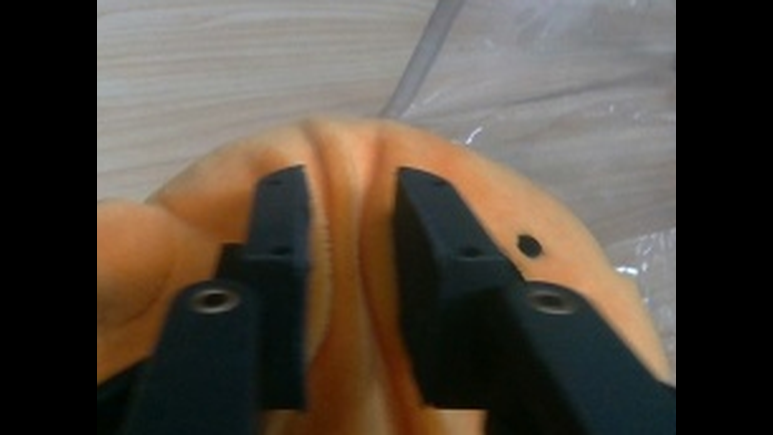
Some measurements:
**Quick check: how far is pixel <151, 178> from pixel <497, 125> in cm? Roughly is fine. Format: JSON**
{"estimate_cm": 18}

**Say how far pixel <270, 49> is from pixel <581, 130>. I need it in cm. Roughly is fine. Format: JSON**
{"estimate_cm": 18}

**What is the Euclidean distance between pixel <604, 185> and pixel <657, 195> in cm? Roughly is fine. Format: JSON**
{"estimate_cm": 3}

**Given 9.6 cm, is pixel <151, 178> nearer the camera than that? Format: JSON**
{"estimate": false}

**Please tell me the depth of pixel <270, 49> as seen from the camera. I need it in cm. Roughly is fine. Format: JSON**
{"estimate_cm": 29}

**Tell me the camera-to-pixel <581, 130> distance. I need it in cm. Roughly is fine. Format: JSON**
{"estimate_cm": 33}

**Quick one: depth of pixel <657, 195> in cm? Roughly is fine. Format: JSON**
{"estimate_cm": 31}

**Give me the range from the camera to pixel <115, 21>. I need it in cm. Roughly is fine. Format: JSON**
{"estimate_cm": 27}

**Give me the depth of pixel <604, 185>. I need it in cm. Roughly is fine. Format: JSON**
{"estimate_cm": 30}

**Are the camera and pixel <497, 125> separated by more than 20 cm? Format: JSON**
{"estimate": true}

